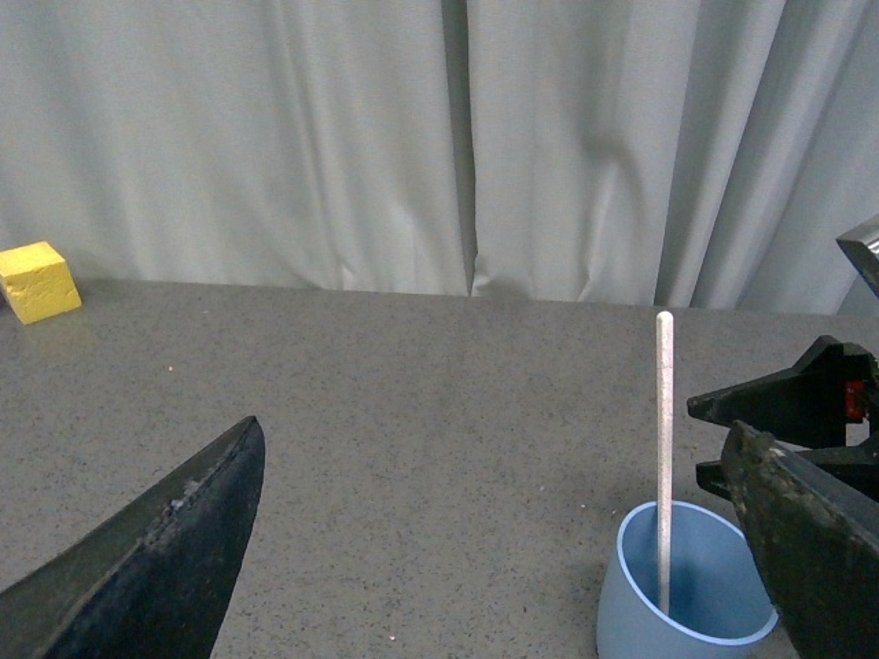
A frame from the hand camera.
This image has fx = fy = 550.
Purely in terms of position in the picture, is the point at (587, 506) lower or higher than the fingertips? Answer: lower
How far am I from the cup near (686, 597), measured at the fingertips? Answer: approx. 302 mm
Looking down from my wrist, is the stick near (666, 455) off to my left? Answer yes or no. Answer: no
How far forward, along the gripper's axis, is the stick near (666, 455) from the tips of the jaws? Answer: approx. 135 mm
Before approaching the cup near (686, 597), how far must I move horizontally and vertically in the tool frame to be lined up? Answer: right 140 mm; down 235 mm
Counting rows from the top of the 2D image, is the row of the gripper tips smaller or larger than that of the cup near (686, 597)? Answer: smaller
